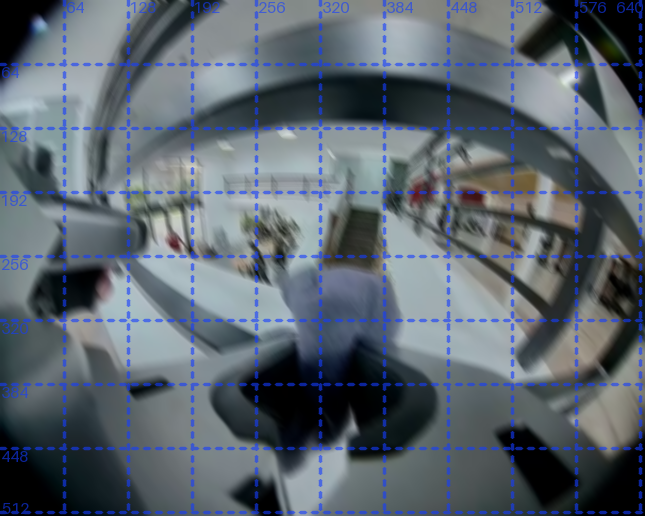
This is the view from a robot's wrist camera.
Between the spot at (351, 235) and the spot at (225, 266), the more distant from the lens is the spot at (225, 266).
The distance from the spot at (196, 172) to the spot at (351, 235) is 25 feet.
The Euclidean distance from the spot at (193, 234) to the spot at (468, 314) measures 30 feet.
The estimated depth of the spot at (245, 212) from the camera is 32 feet.
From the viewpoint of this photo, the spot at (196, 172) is 19 feet away.
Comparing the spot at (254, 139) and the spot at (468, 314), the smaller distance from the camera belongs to the spot at (468, 314).
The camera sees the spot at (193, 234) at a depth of 22 feet.
